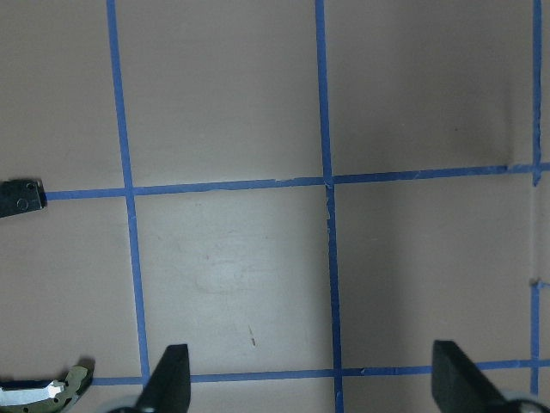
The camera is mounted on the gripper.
Give me the range from the camera to the surface at column 34, row 205.
Answer: 47.4 cm
how far away is the surface at column 141, row 269 from the camera in this shot
Answer: 48.9 cm
The surface at column 464, row 26 — depth?
Answer: 44.9 cm
Estimate depth: the surface at column 84, row 65.
Answer: 46.5 cm
